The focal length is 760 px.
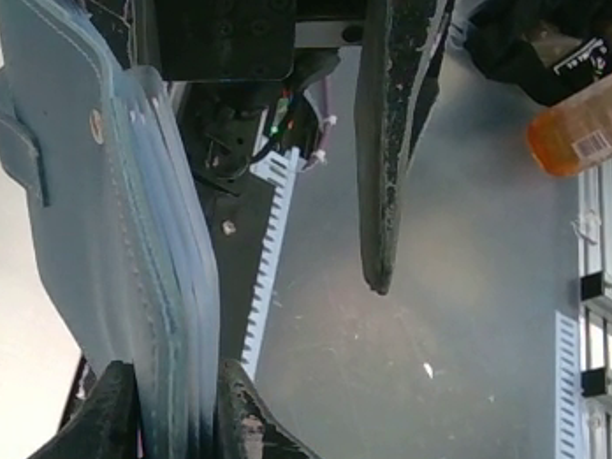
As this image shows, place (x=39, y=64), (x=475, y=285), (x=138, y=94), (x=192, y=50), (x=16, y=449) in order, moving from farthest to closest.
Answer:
(x=475, y=285) > (x=16, y=449) > (x=192, y=50) > (x=39, y=64) > (x=138, y=94)

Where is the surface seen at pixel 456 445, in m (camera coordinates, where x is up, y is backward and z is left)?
(-0.186, -0.669, -0.126)

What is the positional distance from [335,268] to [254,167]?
10.9cm

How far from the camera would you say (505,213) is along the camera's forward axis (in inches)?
33.09

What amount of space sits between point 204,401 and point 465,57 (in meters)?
0.832

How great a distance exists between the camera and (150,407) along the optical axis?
0.403 ft

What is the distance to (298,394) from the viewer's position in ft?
1.913

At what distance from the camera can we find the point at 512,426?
0.724 meters

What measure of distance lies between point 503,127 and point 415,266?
0.842ft

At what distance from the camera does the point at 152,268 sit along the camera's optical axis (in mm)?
121

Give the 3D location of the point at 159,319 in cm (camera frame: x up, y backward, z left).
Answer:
(-1.4, -11.9, 2.4)

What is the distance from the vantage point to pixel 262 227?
2.041 feet

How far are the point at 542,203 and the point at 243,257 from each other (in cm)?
42.7

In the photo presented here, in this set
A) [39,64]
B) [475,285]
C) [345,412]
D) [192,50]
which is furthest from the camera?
[475,285]

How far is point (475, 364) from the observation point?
72.3cm

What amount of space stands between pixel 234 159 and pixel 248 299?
0.116m

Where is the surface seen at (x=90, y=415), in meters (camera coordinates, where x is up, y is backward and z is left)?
(-0.027, -0.106, 0.031)

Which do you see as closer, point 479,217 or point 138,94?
point 138,94

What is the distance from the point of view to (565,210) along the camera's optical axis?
91.3 cm

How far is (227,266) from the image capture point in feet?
1.917

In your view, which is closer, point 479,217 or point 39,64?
point 39,64

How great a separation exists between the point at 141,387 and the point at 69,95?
0.214ft
